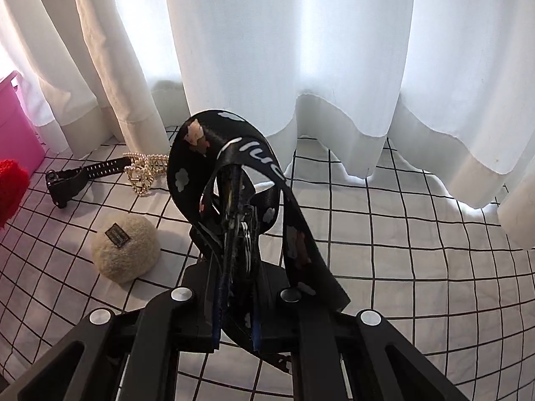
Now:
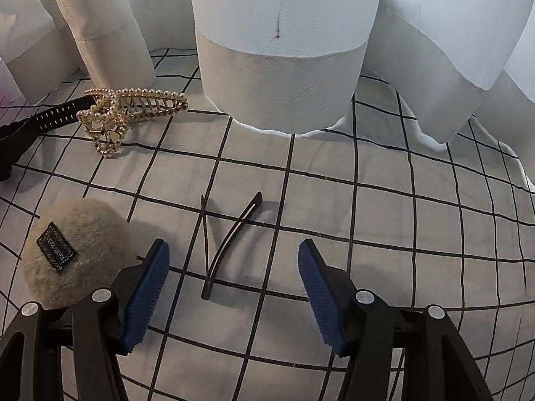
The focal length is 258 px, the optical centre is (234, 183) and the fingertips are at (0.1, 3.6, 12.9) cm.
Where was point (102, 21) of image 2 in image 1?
[139, 112]
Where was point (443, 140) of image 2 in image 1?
[360, 173]
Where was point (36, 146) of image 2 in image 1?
[87, 187]
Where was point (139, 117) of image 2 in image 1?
[161, 172]
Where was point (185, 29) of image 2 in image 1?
[187, 113]
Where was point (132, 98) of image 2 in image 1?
[157, 160]
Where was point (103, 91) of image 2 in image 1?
[138, 155]
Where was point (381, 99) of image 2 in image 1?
[315, 152]
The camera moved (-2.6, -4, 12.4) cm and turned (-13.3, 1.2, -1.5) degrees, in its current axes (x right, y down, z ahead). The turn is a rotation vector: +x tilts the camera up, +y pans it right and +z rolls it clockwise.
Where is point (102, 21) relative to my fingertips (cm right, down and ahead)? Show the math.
Same point in image 1: (139, 112)
Lens distortion: too large to triangulate
Estimated depth ~ 13.9 cm
Right of the camera ~ -9.4 cm
Down from the camera ~ -11.6 cm
Offset = (right, down, depth) - fingertips = (-9.4, -11.6, 13.9) - (0.1, 3.6, 12.9) = (-9.5, -15.2, 1.0) cm
If I closed now, would that point be between the fingertips? no
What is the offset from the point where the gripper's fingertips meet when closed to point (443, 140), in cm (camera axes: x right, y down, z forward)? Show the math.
Same point in image 1: (360, 173)
Lens distortion: too large to triangulate
Estimated depth ~ 16.1 cm
Right of the camera ~ 17.6 cm
Down from the camera ~ -3.6 cm
Offset = (right, down, depth) - fingertips = (17.6, -3.6, 16.1) - (0.1, 3.6, 12.9) = (17.5, -7.2, 3.2) cm
If I closed now, would that point be between the fingertips? no
